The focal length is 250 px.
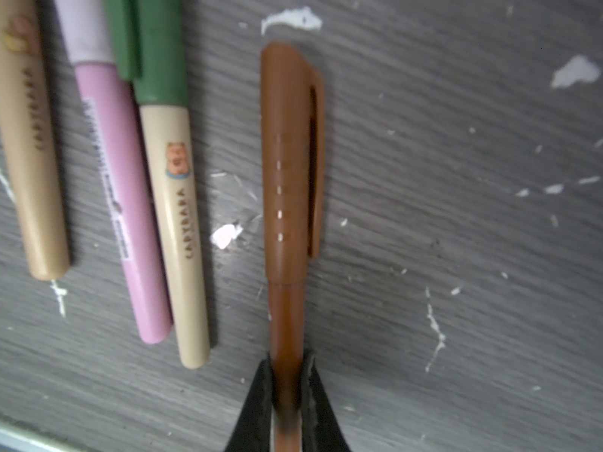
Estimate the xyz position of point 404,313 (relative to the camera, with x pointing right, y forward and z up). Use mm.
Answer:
(35, 89, -29)

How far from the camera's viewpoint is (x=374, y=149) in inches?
2.99

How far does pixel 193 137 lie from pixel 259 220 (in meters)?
0.031

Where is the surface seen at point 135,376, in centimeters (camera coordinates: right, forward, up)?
(-6.8, 9.9, -5.8)

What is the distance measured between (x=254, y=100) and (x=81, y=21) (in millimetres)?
43

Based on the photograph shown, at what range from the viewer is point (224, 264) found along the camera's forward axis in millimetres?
85

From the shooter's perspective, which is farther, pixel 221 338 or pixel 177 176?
pixel 221 338

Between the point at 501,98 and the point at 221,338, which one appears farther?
the point at 221,338

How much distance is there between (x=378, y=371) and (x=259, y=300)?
0.051 m

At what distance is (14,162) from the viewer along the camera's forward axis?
0.225 ft

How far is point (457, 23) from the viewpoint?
0.068 meters

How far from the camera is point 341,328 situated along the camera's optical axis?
91mm

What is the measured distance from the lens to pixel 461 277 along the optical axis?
0.281ft

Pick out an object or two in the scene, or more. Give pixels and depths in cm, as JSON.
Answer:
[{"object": "tan pen", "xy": [25, 136], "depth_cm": 6.7}, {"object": "brown pen", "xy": [290, 164], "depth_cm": 6.6}, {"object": "green cap", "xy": [161, 57], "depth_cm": 6.0}, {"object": "pink pen", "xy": [121, 204], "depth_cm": 7.0}]

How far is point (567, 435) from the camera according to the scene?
0.101m

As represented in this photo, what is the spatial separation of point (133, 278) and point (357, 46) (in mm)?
92

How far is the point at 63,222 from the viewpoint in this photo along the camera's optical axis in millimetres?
80
